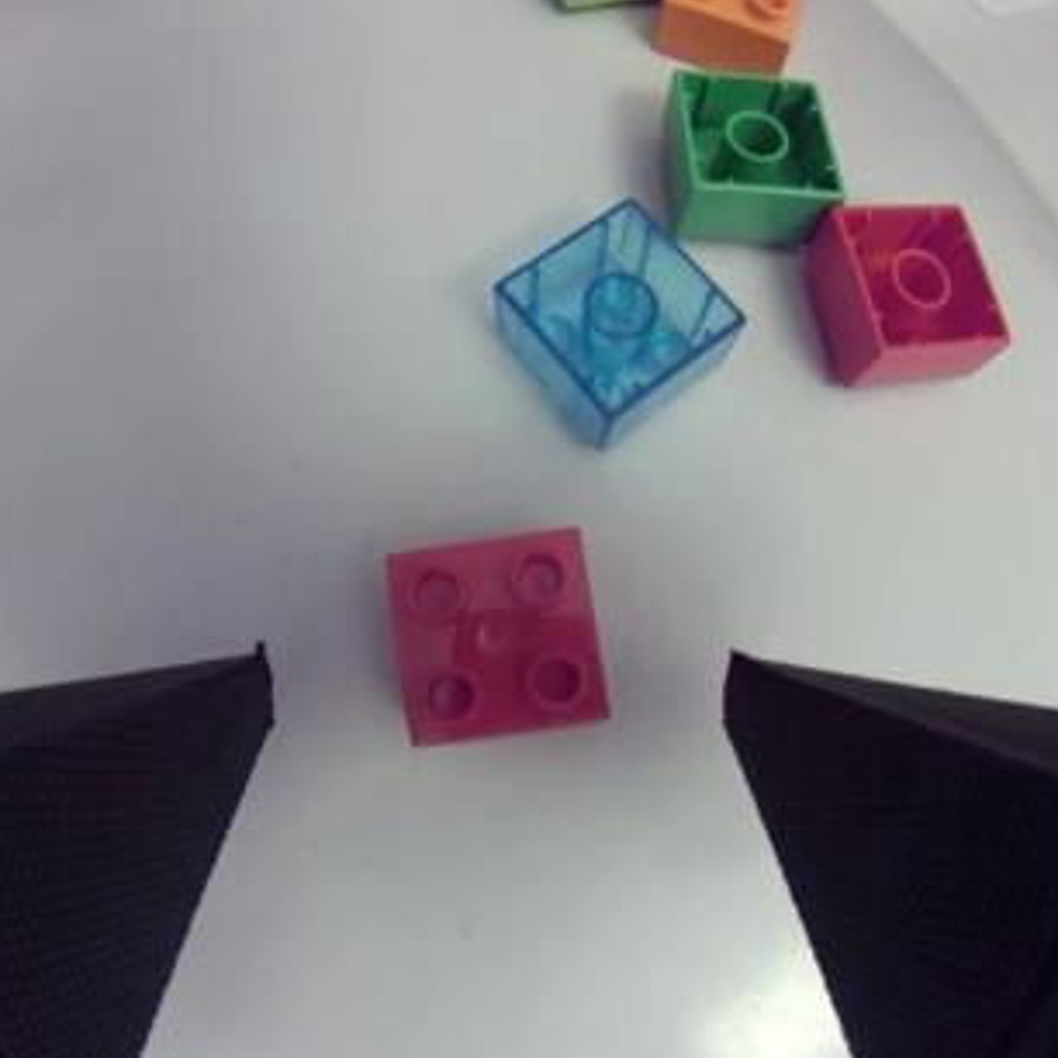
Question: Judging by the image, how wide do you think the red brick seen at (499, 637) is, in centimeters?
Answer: 3.2

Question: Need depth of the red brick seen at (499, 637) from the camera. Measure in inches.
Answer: 4.7

